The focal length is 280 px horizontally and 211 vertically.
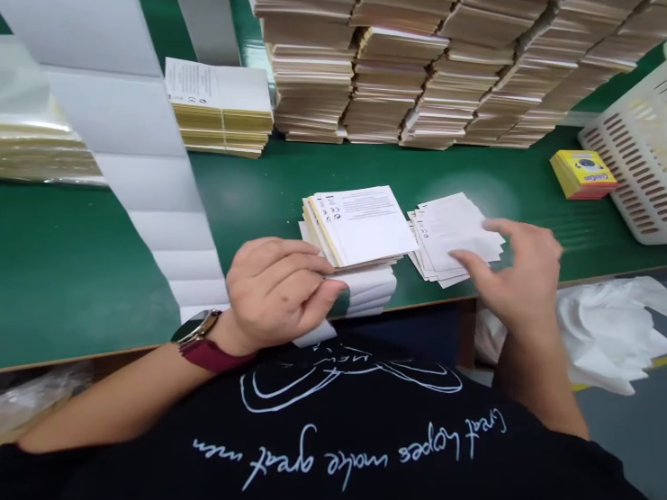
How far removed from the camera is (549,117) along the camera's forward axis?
0.375m

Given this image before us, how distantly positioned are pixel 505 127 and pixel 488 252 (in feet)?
0.793

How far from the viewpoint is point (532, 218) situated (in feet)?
1.254

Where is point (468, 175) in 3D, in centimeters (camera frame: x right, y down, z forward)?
(19.5, -14.1, 40.0)

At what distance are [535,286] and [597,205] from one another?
343mm

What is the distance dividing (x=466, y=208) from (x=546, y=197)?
0.161 meters

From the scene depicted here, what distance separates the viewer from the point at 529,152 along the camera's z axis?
44.8cm

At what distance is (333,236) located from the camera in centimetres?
24.8

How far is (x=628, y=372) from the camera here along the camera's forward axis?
1.667 ft

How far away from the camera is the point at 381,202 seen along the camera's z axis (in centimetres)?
26.8

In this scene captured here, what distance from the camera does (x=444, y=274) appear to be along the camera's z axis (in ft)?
1.046

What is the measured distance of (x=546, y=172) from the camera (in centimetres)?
43.6

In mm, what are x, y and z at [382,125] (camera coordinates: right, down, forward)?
(64, -212, 371)

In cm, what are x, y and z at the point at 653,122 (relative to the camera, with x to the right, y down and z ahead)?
(42.7, -22.4, 35.5)

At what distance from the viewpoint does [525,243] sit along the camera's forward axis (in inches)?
9.59

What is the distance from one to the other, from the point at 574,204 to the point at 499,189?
5.43 inches
